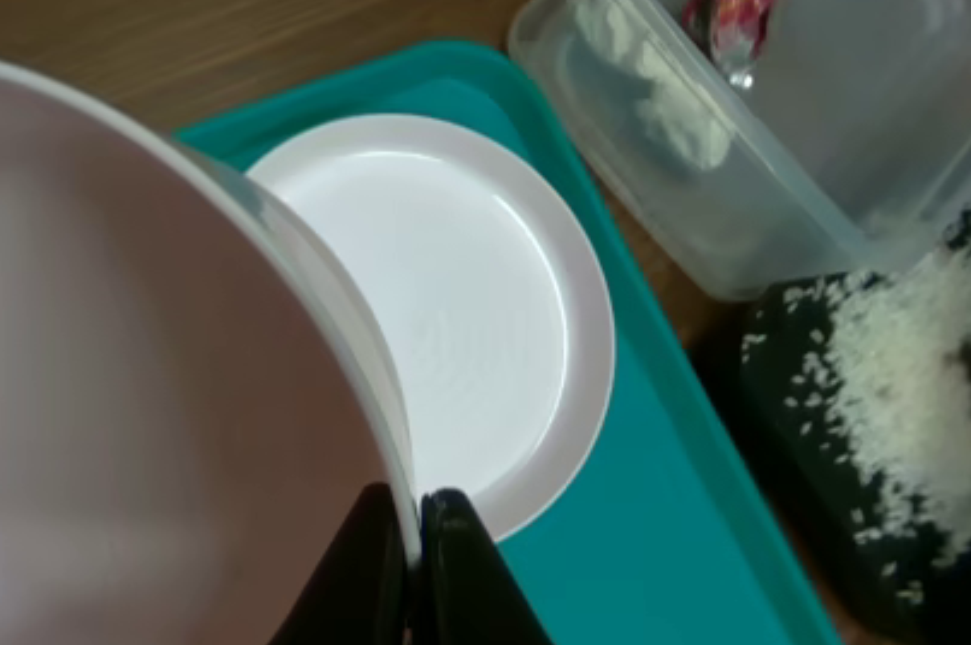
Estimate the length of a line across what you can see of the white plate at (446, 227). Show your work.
Physical size ≈ 17.8 cm
Edges: (370, 117), (565, 484)
Size in pixels = √((565 - 370)² + (484 - 117)²) = 416 px
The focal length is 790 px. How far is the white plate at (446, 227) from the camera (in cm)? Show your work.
Distance = focal length × physical size / size in pixels = 790 × 17.8 / 416 = 33.8 cm
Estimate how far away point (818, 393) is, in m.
0.399
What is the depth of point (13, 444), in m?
0.129
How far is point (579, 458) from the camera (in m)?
0.329
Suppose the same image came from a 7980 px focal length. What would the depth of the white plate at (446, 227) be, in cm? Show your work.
Distance = focal length × physical size / size in pixels = 7980 × 17.8 / 416 = 341.5 cm
